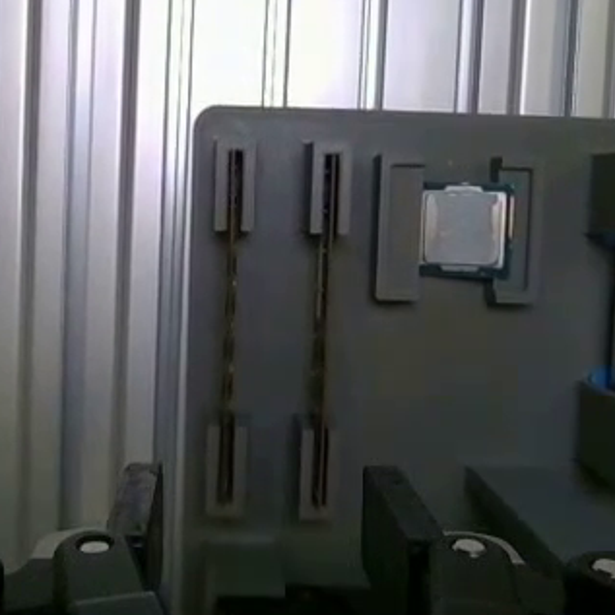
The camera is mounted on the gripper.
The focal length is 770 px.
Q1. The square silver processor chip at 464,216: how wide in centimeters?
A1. 3.2

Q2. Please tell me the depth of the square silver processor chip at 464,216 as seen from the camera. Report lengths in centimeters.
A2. 29.7

